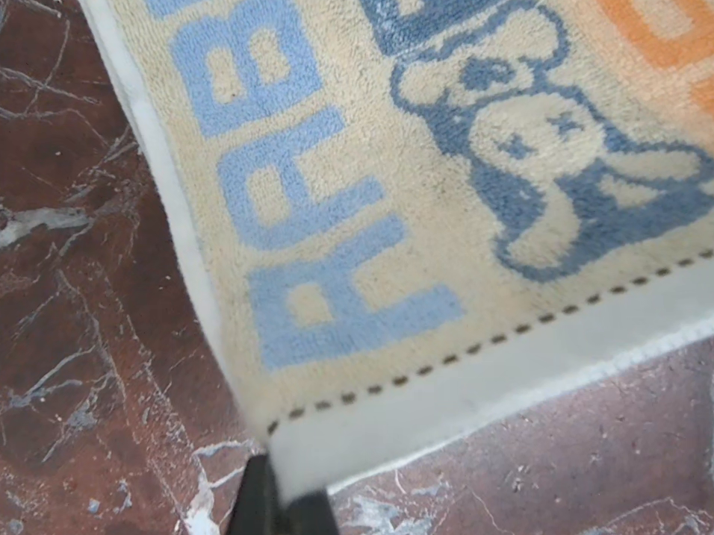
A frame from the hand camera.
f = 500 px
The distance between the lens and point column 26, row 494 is 17.5 cm.
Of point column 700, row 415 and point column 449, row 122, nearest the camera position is point column 449, row 122.
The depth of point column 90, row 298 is 16.5 cm.
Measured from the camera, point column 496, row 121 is 15.3 cm away.
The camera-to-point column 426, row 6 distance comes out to 14.8 cm.
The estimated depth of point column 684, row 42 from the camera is 15.4 cm.
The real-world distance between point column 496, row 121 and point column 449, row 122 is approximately 1.3 cm.
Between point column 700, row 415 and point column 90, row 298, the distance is 20.5 cm.
